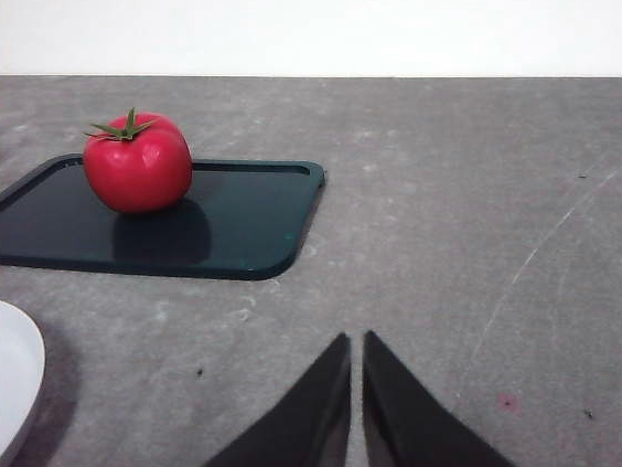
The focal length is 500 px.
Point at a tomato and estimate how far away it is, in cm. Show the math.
Pixel: (138, 169)
Edge pixels: (90, 182), (185, 142)
Size in pixels = √((185 − 90)² + (182 − 142)²) = 103 px
Real size ≈ 7.4 cm
Depth = focal length × real size / size in pixels = 500 × 7.4 / 103 = 35.9 cm
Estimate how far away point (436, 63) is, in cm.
67.5
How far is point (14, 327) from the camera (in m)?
0.282
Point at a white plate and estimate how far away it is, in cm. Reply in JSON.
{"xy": [18, 343], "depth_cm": 27.6}
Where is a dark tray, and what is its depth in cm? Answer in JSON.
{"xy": [238, 225], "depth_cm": 37.9}
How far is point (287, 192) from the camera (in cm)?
42.0
